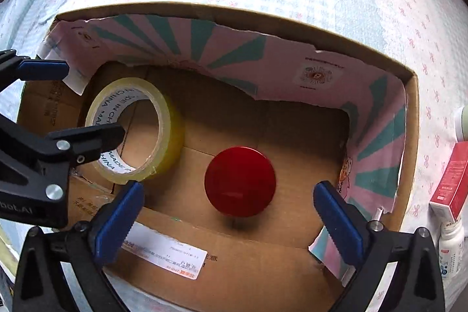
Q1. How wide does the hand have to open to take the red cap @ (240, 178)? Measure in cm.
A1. 5.0

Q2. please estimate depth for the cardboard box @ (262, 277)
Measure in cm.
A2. 10.7

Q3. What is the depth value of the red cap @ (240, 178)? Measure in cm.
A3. 13.3

